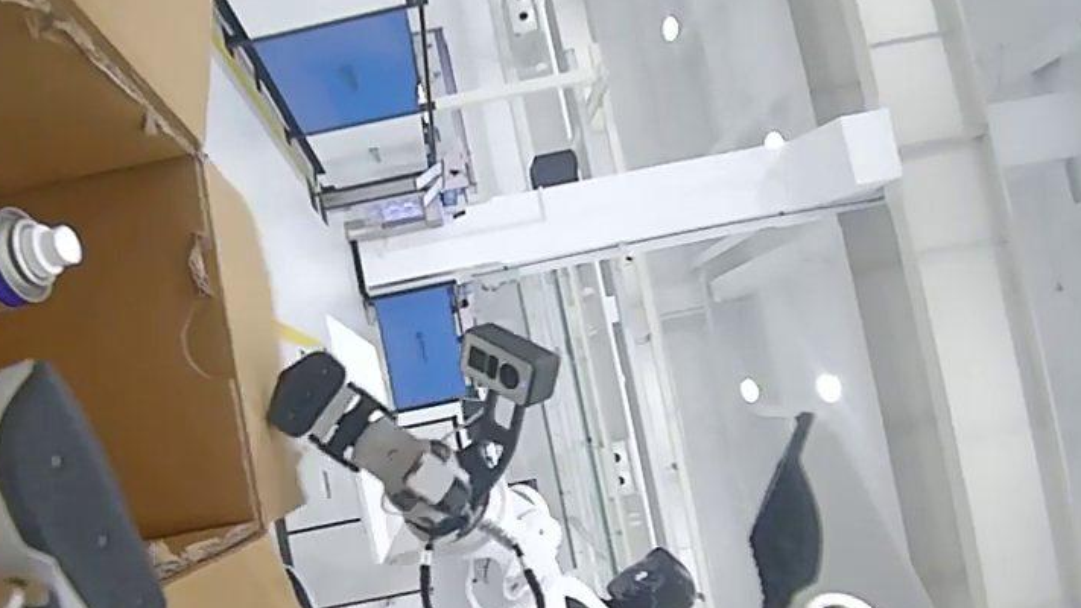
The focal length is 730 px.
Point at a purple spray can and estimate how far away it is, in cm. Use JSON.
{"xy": [8, 256], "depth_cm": 32.9}
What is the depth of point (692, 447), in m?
6.755
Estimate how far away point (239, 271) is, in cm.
48.6
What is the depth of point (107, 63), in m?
0.321
